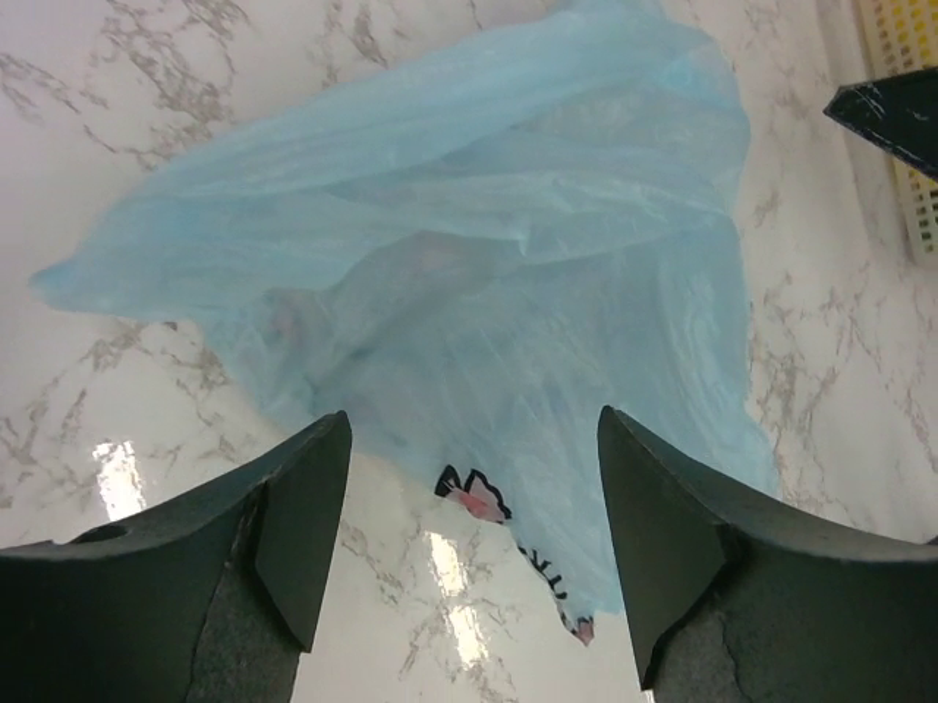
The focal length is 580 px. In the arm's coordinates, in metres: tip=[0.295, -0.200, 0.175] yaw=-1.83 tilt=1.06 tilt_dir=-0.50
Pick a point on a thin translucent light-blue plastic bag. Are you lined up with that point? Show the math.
Thin translucent light-blue plastic bag: at (396, 257)
Spot straight below the gripper: (355, 428)
Gap right in the picture ≈ 0.015 m
Gap up in the picture ≈ 0.088 m
Picture right, in the arm's axes = (cos(yaw), sin(yaw)) = (cos(-1.83), sin(-1.83)) = (-0.256, -0.967)
Picture up, in the arm's axes = (-sin(yaw), cos(yaw)) = (0.967, -0.256)
Move = gap right · picture right + gap up · picture up = 0.015 · (-0.256, -0.967) + 0.088 · (0.967, -0.256) = (0.081, -0.037) m
Goal = tip + move = (0.295, -0.200) + (0.081, -0.037) = (0.376, -0.237) m
Length of the move = √(0.081² + (-0.037)²) = 0.089 m
Lined up (within 0.02 m)? 0.089 ≥ 0.02, so no
